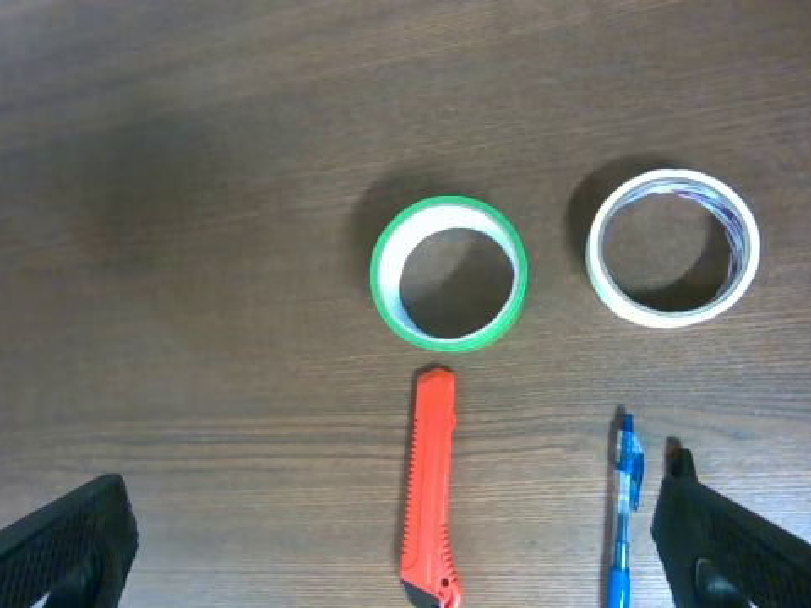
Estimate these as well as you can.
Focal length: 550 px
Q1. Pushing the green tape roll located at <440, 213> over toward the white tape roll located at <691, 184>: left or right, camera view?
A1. right

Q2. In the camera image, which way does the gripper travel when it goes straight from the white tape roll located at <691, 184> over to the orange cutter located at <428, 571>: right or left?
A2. left

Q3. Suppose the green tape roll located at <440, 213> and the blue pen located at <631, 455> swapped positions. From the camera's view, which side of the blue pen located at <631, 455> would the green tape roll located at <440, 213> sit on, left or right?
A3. right

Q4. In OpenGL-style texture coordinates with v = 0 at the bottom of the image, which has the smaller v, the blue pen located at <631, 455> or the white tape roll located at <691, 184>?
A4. the blue pen

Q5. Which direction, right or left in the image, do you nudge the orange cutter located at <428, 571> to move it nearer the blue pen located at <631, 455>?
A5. right

